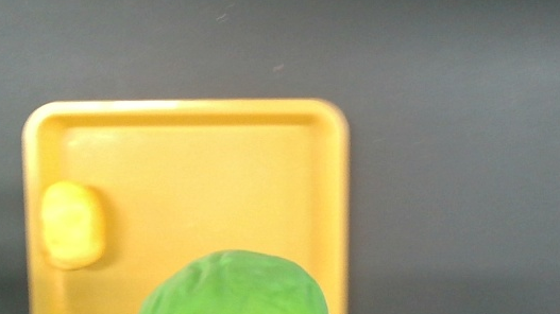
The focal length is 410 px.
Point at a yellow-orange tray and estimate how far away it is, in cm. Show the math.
Pixel: (193, 178)
Edge pixels: (26, 225), (346, 222)
Size in pixels = √((346 - 26)² + (225 - 222)²) = 320 px
Real size ≈ 33.7 cm
Distance from the camera = focal length × real size / size in pixels = 410 × 33.7 / 320 = 43.2 cm
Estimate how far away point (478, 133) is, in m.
0.444
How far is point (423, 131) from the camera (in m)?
0.445
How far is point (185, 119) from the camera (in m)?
0.441
